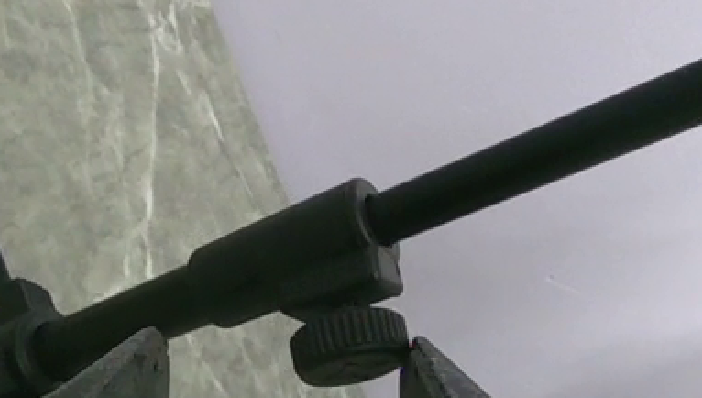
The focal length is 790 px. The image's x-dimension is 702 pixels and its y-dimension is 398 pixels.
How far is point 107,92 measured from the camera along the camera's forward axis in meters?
0.38

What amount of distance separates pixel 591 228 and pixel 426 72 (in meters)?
0.14

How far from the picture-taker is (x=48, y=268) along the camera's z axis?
0.29 metres

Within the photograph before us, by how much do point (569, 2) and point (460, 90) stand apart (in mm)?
83

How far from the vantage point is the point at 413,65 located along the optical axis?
530mm

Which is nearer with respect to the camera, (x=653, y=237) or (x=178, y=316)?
(x=178, y=316)

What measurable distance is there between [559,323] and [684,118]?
1.324 ft

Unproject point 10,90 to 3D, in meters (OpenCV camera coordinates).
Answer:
(-0.137, -0.043, 0.314)

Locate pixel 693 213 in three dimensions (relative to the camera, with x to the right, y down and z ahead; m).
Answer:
(0.207, 0.010, 0.488)

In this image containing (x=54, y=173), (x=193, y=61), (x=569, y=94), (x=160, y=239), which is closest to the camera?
(x=54, y=173)

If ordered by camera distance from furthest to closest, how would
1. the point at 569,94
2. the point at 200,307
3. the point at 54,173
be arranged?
1. the point at 569,94
2. the point at 54,173
3. the point at 200,307

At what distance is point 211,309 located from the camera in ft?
0.52

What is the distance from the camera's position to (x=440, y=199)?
145mm

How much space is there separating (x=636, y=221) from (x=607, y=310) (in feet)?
0.20

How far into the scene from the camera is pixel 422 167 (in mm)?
534

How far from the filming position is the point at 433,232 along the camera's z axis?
53.5 centimetres

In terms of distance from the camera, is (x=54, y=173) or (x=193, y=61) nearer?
(x=54, y=173)

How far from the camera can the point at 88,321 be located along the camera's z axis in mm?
170

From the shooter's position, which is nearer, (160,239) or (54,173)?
(54,173)

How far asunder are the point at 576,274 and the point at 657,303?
51mm

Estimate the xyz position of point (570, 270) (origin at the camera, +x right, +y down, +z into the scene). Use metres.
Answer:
(0.140, 0.046, 0.512)

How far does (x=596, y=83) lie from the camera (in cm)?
49.8

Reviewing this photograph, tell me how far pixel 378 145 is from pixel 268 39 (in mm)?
108
